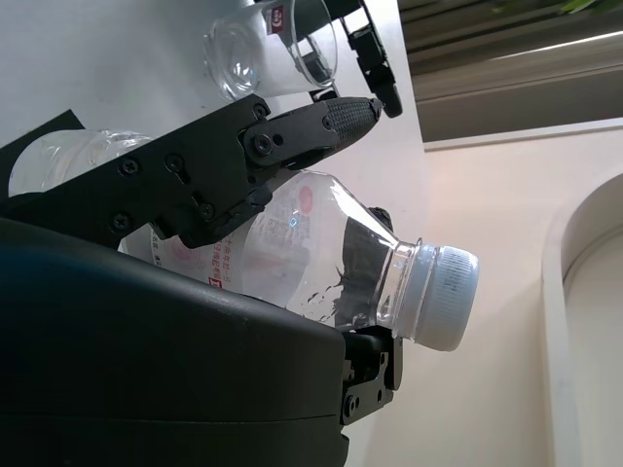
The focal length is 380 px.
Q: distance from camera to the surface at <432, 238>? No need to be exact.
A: Roughly 0.79 meters from the viewpoint.
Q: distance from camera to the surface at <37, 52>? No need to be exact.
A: Roughly 0.20 meters from the viewpoint.
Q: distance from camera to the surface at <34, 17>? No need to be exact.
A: Roughly 0.20 meters from the viewpoint.
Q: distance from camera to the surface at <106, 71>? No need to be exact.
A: Roughly 0.24 meters from the viewpoint.
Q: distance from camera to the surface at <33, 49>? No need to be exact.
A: Roughly 0.20 meters from the viewpoint.
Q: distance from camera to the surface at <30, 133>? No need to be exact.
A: Roughly 0.20 meters from the viewpoint.
